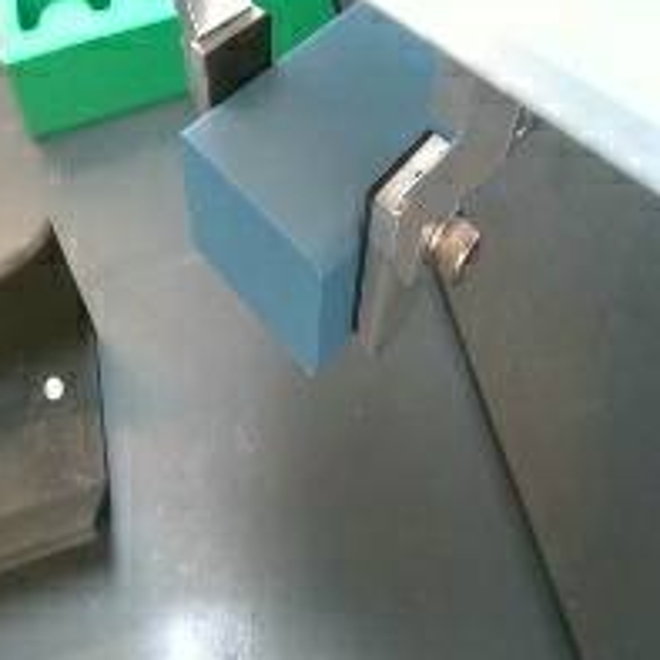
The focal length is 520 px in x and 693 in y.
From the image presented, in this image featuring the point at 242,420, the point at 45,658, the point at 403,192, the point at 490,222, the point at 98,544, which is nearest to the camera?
the point at 403,192

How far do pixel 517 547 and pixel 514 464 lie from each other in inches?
1.23

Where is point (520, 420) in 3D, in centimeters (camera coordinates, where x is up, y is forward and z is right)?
(-3.5, 27.8, 9.8)

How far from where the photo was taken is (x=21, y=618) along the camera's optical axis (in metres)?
0.234

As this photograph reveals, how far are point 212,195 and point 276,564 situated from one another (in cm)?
17.1

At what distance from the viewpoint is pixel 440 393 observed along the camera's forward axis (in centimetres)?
30.1

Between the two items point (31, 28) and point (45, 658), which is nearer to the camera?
point (45, 658)

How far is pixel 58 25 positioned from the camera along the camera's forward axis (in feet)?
1.086

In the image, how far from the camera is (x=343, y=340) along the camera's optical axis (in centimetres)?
13.0

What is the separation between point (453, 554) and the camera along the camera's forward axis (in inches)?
10.45

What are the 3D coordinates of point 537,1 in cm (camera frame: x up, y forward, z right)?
(2.9, 6.4, 2.4)

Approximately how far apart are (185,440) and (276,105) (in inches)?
7.13

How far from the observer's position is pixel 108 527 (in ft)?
0.837

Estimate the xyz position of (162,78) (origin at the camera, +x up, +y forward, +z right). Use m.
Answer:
(0.136, 0.368, -0.120)

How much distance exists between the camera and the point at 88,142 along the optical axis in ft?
1.178

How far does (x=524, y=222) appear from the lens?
0.293 meters

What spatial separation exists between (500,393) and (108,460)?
0.694 feet

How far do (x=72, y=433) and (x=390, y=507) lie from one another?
0.170 m

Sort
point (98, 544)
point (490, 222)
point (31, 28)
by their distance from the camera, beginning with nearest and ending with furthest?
point (98, 544), point (490, 222), point (31, 28)

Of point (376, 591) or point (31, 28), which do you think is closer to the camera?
point (376, 591)

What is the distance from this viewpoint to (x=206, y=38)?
12.7 centimetres

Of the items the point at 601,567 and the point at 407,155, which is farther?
the point at 601,567

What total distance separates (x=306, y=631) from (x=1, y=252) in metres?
0.256
